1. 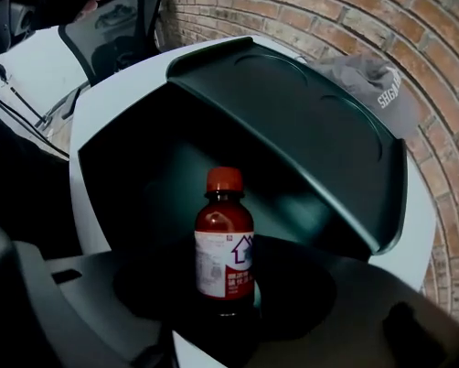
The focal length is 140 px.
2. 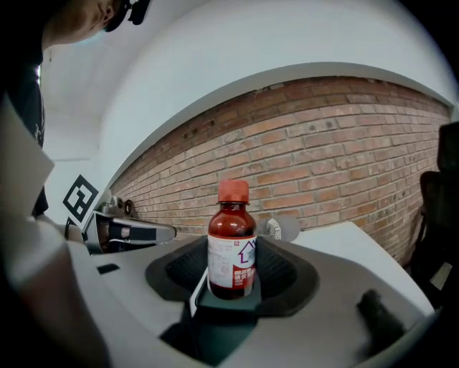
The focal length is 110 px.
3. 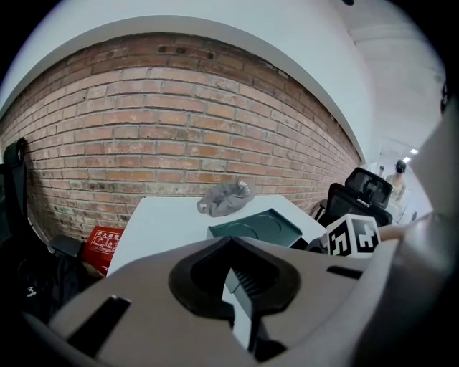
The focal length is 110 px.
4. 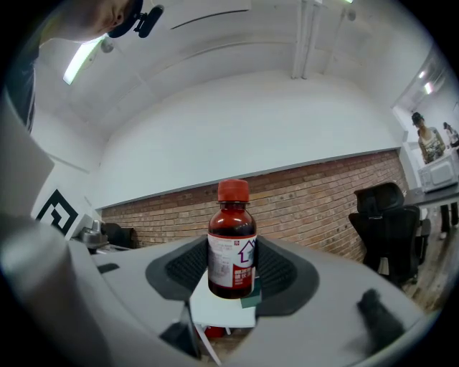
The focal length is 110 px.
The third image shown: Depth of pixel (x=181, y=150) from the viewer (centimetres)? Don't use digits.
forty-one centimetres
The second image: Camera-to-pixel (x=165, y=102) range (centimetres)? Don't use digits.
forty-six centimetres
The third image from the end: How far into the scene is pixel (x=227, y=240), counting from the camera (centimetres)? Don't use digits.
eight centimetres
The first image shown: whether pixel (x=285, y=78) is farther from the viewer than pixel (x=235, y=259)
yes
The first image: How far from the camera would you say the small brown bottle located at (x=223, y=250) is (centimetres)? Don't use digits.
eight centimetres
